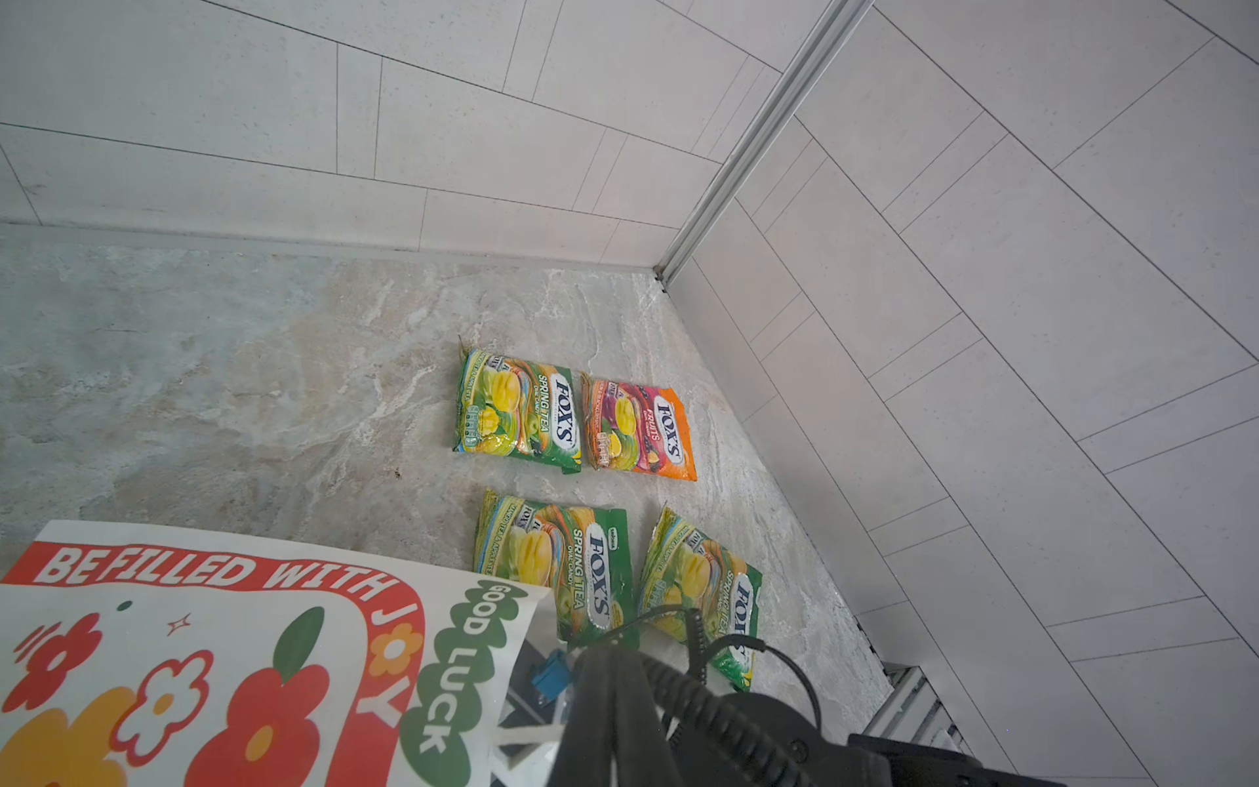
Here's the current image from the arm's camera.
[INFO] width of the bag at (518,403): 13.9 centimeters.
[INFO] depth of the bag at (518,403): 48.8 centimeters.
